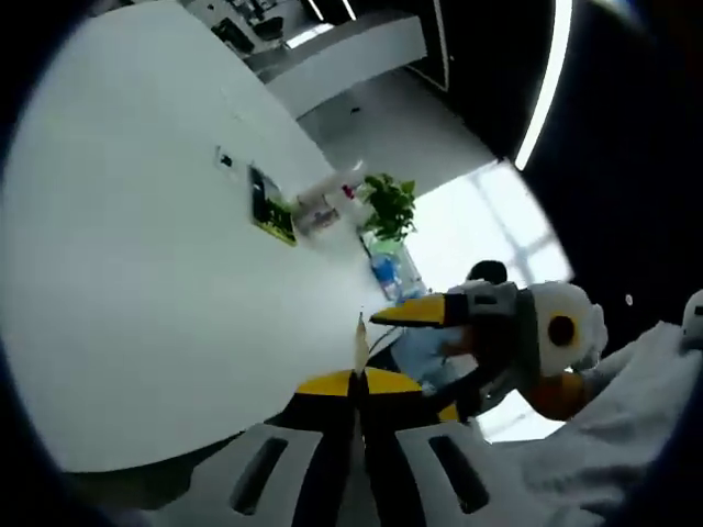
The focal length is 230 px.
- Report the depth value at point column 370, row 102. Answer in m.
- about 2.92 meters
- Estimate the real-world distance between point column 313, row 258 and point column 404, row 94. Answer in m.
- about 3.54 meters
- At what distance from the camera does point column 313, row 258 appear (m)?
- about 0.48 meters
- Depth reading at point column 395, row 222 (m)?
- about 1.15 meters
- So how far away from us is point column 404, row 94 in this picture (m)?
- about 2.80 meters
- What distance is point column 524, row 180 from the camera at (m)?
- about 2.20 meters
